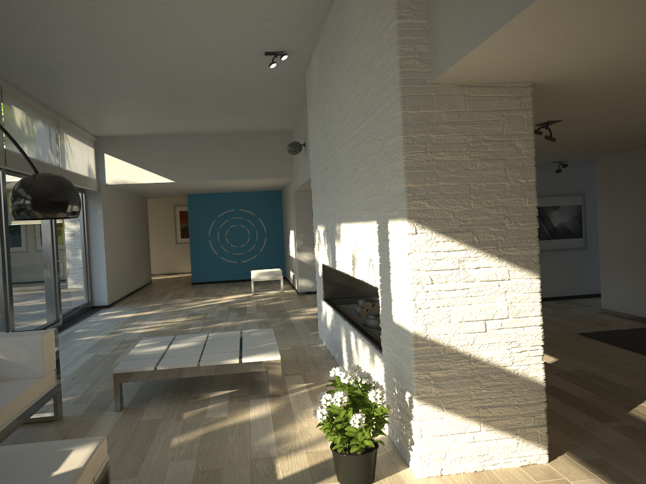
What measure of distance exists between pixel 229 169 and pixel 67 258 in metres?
3.14

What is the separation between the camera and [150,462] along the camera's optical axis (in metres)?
3.14

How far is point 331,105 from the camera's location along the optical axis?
4.74 metres

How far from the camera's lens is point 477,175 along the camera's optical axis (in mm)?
2801

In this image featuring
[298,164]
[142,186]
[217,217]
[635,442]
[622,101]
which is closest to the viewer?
[635,442]

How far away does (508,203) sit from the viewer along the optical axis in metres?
2.83

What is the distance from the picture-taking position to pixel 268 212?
1377 centimetres

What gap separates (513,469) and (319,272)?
3.52 metres

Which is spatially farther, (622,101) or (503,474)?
(622,101)

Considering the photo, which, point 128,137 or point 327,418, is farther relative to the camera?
point 128,137

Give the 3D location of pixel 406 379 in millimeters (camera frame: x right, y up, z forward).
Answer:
(431, -749, 2887)

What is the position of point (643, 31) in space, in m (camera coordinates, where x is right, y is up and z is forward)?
(1.22, 0.77, 2.13)

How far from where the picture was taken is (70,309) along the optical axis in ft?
28.9

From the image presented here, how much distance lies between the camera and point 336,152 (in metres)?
4.62

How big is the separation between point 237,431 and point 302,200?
23.4 feet

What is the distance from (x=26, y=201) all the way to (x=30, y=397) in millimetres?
1743

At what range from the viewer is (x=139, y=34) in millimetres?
4962

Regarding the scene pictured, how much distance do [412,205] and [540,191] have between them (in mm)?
6103

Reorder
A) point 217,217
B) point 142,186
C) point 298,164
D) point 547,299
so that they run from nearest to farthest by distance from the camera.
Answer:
point 547,299 < point 298,164 < point 142,186 < point 217,217

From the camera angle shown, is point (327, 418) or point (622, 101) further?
point (622, 101)

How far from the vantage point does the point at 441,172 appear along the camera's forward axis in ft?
9.11

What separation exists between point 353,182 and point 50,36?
10.0ft

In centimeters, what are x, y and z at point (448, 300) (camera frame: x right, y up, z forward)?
(62, -33, 278)
